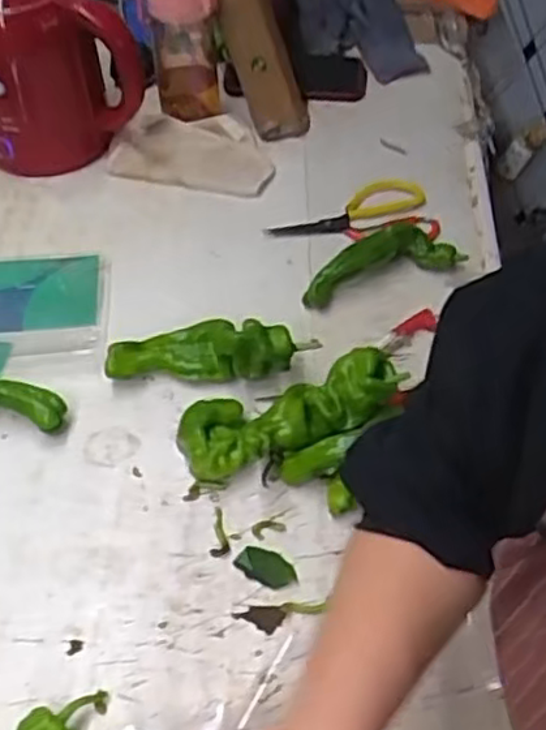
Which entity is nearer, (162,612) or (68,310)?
(162,612)

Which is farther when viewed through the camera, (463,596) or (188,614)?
(188,614)

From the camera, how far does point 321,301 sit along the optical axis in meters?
0.781

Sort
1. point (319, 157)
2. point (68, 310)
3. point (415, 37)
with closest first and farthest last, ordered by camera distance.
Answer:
1. point (68, 310)
2. point (319, 157)
3. point (415, 37)

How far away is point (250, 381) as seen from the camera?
71.8cm

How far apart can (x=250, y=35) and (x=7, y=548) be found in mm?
582

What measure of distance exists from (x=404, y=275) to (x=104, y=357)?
0.306m

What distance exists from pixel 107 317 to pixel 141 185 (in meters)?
0.196

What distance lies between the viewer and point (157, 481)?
66.6 cm

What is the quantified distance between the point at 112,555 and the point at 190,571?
0.208 ft

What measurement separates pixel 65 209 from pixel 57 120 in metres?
0.094

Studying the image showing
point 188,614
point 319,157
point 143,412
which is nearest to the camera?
point 188,614

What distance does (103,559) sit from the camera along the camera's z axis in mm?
622

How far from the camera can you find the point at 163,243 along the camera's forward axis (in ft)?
2.764

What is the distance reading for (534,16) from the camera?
1110 millimetres

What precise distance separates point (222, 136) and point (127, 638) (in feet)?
1.867

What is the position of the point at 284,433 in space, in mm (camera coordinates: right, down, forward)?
(10, 56, 657)

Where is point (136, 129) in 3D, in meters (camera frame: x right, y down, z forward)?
(-0.151, -0.259, 0.928)

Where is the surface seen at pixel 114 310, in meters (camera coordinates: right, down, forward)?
(-0.149, -0.050, 0.774)

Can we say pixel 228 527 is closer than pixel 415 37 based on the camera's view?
Yes

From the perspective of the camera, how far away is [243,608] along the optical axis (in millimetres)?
595

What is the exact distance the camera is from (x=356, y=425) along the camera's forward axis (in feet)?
2.188

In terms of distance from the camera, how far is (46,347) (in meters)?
0.751
